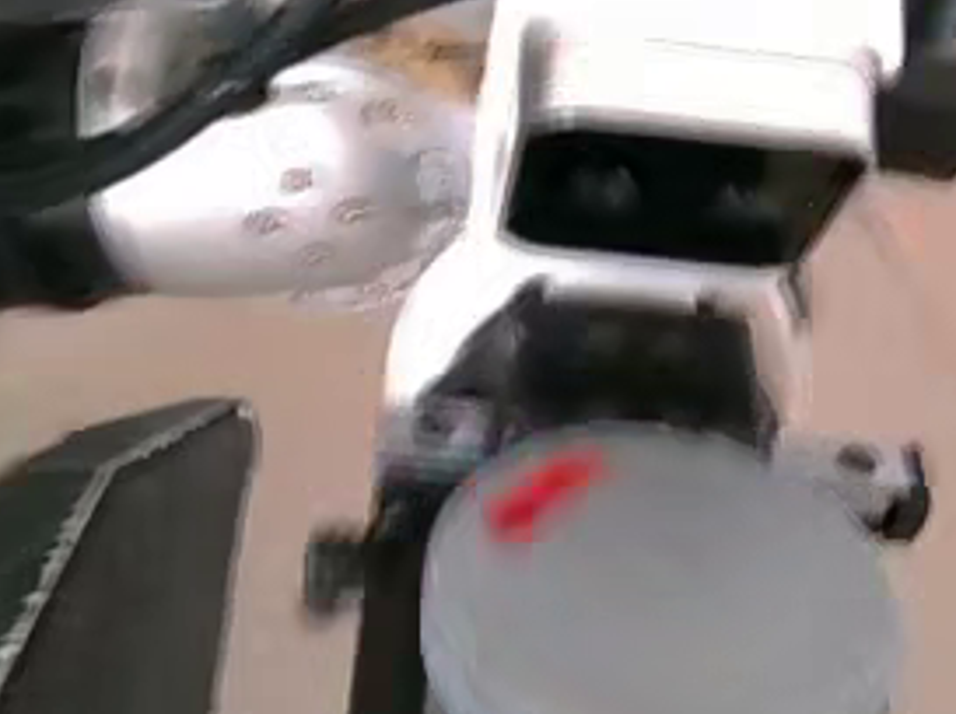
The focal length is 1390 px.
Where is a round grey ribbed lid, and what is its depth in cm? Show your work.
Pixel: (677, 649)
Opposite edges: (424, 583), (893, 661)
Apparent size = √((893 - 424)² + (661 - 583)²) = 475 px
Real size ≈ 4.5 cm
Distance from the camera = focal length · real size / apparent size = 1390 · 4.5 / 475 = 13.2 cm
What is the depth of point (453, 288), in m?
0.205
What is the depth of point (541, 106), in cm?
14.7
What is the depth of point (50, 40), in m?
0.265
